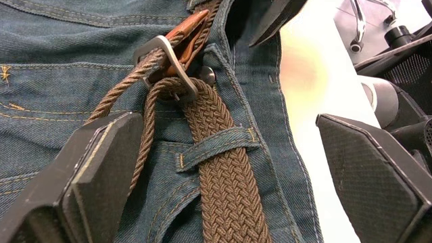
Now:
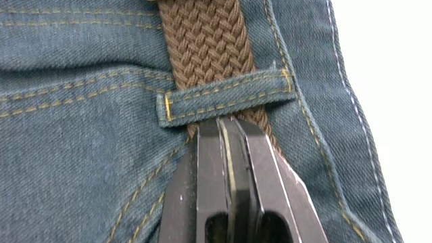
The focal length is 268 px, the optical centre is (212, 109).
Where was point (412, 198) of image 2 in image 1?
[333, 215]
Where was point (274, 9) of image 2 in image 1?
[250, 105]
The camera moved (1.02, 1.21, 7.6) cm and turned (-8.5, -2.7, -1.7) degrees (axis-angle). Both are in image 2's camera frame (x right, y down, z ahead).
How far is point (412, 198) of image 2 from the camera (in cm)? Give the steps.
Same point in image 1: (333, 215)
Lens distortion: too large to triangulate
Depth ~ 9.3 cm
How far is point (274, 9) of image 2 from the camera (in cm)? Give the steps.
Same point in image 1: (250, 105)
Lens distortion: small
With the camera's turn undone = (250, 105) rotated by (8.5, 2.7, 1.7) degrees = (264, 66)
Disparity in y = 66 - 9 = 57 px
Pixels from centre = 66 - 109 = -43 px
Depth = (focal length * move down - pixels from centre * move ahead) / disparity = (268 * 1.21 - (-43) * 7.6) / 57 = (324.28 - (-326.8)) / 57 = 651.08 / 57 = 11.4 cm
